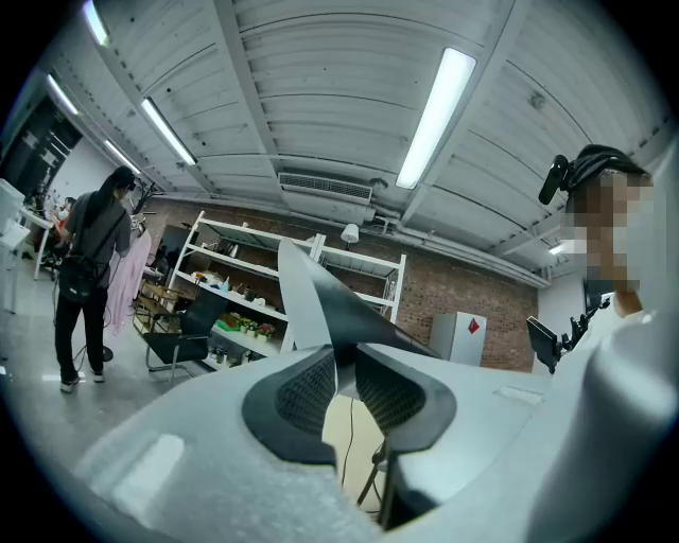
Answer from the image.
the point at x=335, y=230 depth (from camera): 2.56 metres
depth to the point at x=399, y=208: 2.25 metres
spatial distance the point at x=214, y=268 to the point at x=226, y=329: 1.31 metres
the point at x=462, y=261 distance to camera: 2.40 metres
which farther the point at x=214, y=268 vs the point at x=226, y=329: the point at x=214, y=268
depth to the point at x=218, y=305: 1.35 metres
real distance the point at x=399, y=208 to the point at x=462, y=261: 1.46 metres
